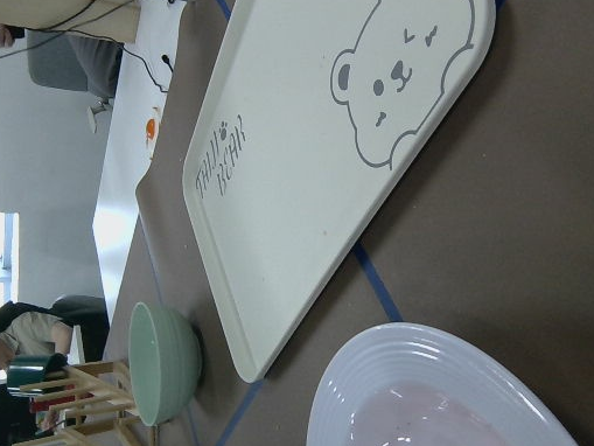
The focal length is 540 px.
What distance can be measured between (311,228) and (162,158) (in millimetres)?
384

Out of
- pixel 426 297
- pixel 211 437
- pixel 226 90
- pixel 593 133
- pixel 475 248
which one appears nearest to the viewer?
pixel 593 133

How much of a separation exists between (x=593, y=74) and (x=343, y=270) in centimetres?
19.9

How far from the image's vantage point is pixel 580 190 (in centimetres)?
21.6

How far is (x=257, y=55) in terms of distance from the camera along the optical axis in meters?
0.468

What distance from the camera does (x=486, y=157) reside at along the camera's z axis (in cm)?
25.8

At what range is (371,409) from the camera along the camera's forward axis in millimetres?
295

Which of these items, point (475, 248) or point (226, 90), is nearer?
point (475, 248)

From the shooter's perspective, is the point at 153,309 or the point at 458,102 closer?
the point at 458,102

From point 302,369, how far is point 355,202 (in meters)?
0.146

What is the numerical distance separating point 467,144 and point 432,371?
0.113 metres

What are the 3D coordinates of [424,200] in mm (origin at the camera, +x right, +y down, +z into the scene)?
(70, -13, 295)

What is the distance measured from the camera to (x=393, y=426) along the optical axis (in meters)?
0.290

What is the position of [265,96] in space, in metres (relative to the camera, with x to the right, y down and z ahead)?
(-0.027, -0.107, 0.455)

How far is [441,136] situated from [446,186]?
0.089 ft

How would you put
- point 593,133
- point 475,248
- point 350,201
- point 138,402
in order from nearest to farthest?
point 593,133 < point 475,248 < point 350,201 < point 138,402

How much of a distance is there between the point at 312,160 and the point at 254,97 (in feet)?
0.378

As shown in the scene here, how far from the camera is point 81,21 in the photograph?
119.7cm

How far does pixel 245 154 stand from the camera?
1.614 ft

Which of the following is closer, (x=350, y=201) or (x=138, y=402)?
(x=350, y=201)

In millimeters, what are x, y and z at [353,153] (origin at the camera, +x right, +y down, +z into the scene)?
(36, -45, 348)

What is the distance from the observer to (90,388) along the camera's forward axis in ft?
2.782

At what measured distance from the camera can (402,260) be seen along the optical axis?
1.021ft
